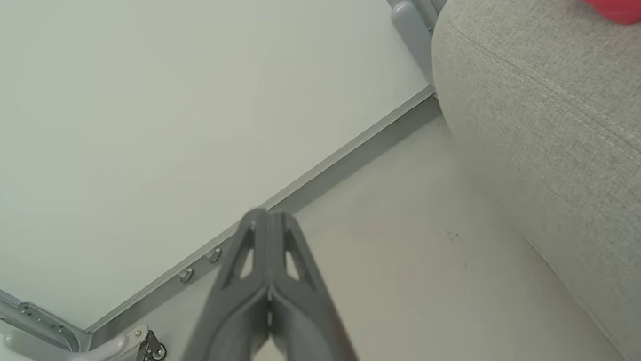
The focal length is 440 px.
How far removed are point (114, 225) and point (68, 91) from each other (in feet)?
0.898

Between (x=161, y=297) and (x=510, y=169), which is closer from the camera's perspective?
(x=510, y=169)

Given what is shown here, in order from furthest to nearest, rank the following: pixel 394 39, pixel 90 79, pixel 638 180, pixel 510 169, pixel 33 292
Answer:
pixel 33 292 → pixel 394 39 → pixel 90 79 → pixel 510 169 → pixel 638 180

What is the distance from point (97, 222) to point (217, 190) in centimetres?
24.0

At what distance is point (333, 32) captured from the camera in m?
0.686

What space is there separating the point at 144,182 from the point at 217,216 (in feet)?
0.514

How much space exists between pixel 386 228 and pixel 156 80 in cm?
43.7

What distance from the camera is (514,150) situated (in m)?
0.325

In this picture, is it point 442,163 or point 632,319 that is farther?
point 442,163

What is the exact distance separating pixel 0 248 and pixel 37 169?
0.208 m

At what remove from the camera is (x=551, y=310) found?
510 mm

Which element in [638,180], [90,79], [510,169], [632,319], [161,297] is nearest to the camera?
[638,180]

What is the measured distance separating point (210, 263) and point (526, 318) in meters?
0.636

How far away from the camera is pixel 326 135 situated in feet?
2.579

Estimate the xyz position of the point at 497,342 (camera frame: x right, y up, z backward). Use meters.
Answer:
(0.198, -0.183, -0.518)

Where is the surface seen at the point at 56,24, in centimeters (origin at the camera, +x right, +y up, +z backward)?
(-37.9, 22.7, -57.8)

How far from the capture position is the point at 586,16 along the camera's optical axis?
11.05 inches

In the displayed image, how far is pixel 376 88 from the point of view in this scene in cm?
75.7

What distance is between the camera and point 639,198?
229 mm

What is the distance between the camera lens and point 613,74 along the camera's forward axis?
252mm

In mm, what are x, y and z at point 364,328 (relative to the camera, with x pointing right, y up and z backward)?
(61, -208, -626)

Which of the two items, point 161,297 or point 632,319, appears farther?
point 161,297

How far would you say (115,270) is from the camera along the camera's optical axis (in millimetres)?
845
